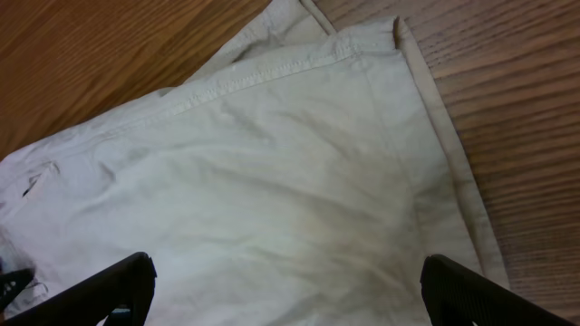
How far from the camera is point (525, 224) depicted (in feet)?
0.61

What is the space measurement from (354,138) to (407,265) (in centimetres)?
10.3

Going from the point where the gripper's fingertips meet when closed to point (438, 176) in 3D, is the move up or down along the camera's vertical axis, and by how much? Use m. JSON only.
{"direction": "up", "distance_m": 0.025}

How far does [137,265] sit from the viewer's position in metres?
0.09

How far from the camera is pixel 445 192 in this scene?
20.0cm

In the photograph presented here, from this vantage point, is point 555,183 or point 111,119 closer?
point 555,183

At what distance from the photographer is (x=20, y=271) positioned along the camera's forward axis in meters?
0.37

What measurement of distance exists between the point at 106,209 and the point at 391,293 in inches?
11.68

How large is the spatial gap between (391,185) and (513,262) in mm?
90

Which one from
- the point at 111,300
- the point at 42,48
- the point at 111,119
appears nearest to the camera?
the point at 111,300

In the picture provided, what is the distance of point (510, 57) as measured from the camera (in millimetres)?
175

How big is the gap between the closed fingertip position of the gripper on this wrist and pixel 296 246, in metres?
0.16

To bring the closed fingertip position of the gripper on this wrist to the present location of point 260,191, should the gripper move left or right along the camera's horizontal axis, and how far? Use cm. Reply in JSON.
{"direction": "left", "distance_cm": 2.3}

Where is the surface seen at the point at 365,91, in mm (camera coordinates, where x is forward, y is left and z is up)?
(209, -56, 50)

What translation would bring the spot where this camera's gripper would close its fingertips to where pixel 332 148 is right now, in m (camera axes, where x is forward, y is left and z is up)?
(0.131, -0.034, 0.045)

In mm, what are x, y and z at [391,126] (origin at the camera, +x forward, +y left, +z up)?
(206, -74, 25)

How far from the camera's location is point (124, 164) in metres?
0.29

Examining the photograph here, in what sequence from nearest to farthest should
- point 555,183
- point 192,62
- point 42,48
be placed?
point 555,183
point 192,62
point 42,48

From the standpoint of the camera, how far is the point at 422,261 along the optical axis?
0.21 m

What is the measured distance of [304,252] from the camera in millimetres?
249

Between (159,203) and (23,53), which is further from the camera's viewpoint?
(23,53)

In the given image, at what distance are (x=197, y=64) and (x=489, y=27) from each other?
0.719ft

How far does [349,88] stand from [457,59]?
0.07m

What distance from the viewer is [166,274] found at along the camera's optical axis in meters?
0.31

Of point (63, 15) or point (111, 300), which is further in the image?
point (63, 15)

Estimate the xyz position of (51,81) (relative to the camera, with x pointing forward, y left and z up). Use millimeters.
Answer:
(339, 275, 93)
